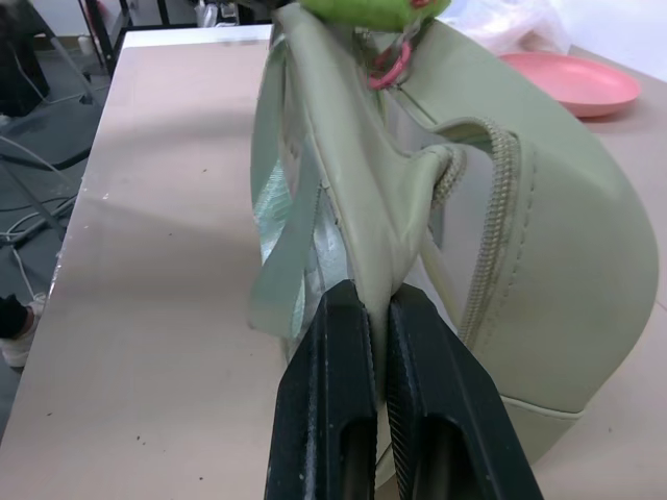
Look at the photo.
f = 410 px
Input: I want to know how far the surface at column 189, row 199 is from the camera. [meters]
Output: 0.349 m.
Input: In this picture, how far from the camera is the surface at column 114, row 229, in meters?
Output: 0.319 m.
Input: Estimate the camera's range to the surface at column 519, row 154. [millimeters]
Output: 87 mm.
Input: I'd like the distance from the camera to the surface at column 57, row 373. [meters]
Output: 0.225 m.
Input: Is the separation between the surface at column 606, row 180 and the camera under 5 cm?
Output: No.
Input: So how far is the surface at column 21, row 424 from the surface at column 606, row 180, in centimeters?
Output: 26.5 cm.
